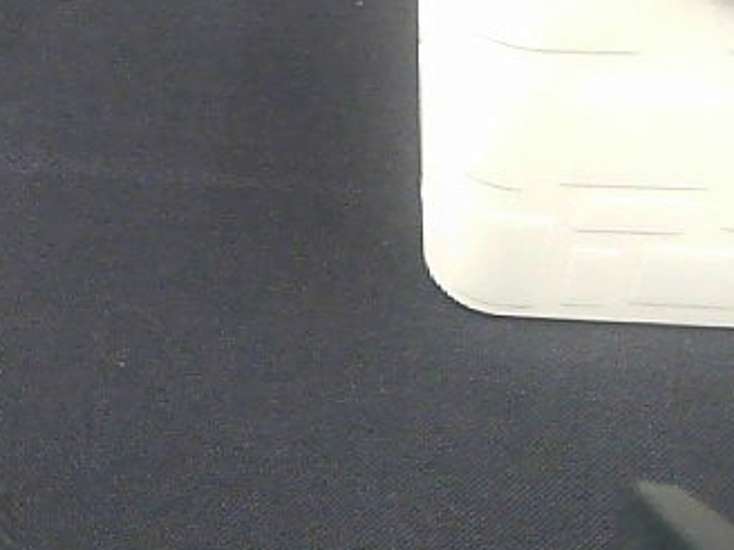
i need the depth for the white basket near <712, 115>
I need it in millimetres.
=> Roughly 302 mm from the viewpoint.
I'd like the distance from the camera to the spot at pixel <594, 387>. I need it in millimetres.
=> Estimated at 385 mm.
Would you say the spot at pixel <372, 428> or the spot at pixel <16, 88> is farther from the camera?
=> It would be the spot at pixel <16, 88>.
Which is further into the scene, the spot at pixel <312, 443> or the spot at pixel <406, 197>?
=> The spot at pixel <406, 197>.
